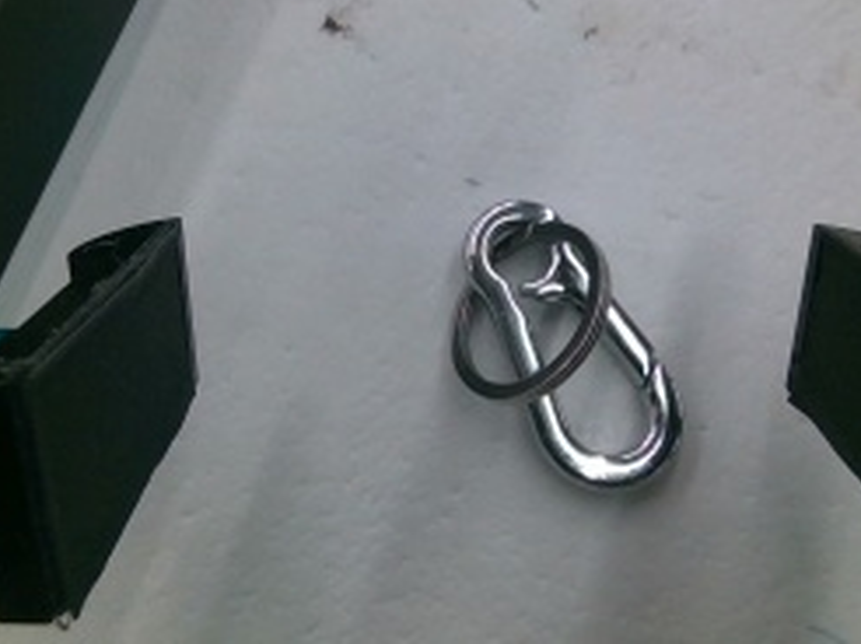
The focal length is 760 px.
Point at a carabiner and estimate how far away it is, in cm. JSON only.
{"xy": [523, 222], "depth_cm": 12.9}
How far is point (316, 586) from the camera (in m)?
0.120
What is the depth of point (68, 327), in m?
0.073
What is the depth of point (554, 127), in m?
0.139
